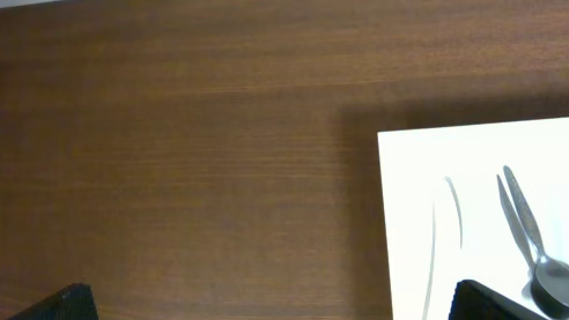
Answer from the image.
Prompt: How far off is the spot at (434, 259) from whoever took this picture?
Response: Roughly 0.364 m.

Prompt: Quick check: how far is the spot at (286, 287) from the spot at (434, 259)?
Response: Roughly 0.149 m.

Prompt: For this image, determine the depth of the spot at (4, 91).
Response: Roughly 0.491 m.

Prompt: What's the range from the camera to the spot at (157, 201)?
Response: Roughly 0.425 m.

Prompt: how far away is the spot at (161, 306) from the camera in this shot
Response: Roughly 0.403 m.

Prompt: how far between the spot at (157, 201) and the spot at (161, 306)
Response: Roughly 0.116 m.

